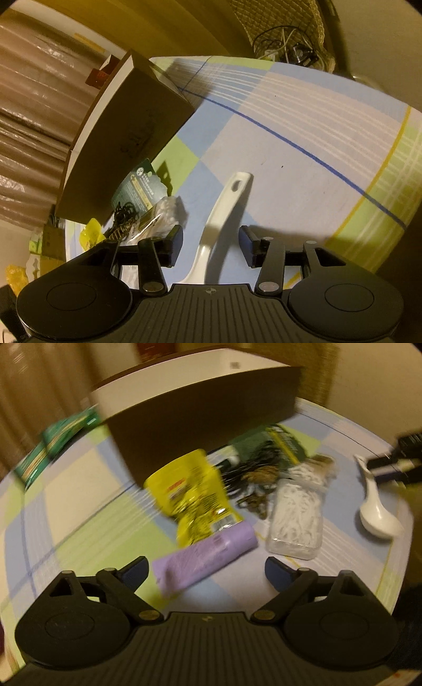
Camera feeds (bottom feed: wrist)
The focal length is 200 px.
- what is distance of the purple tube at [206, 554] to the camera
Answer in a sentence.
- The camera is separated from the purple tube at [206, 554] by 18.0 cm.
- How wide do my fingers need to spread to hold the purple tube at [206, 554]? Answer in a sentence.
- To fit around the purple tube at [206, 554], the fingers should spread 3.4 cm.
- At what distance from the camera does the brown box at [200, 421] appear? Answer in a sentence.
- Seen from the camera, the brown box at [200, 421] lies at a depth of 23.8 cm.
